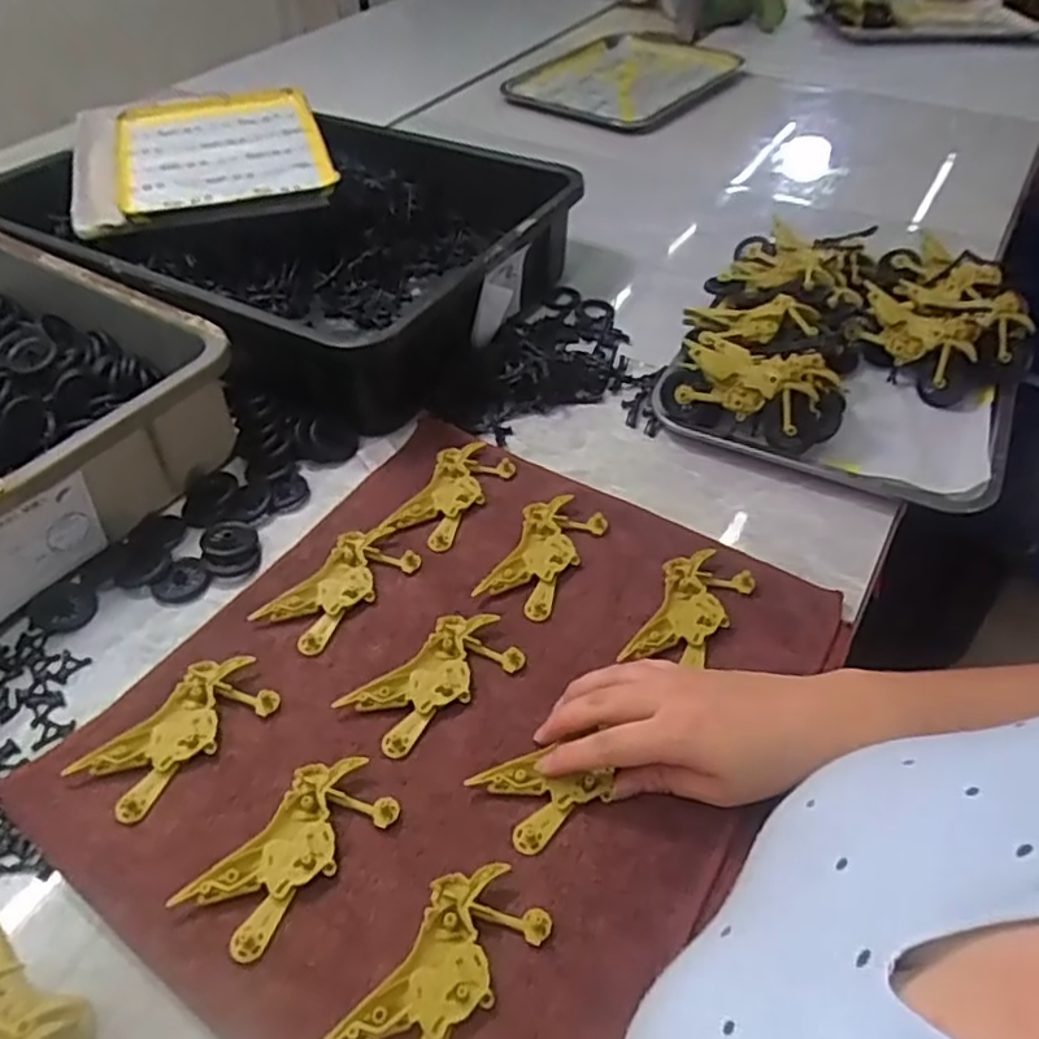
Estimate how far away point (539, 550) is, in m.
0.515
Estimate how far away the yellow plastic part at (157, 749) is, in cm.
43.3
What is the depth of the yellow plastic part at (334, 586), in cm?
50.7
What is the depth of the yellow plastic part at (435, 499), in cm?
56.5
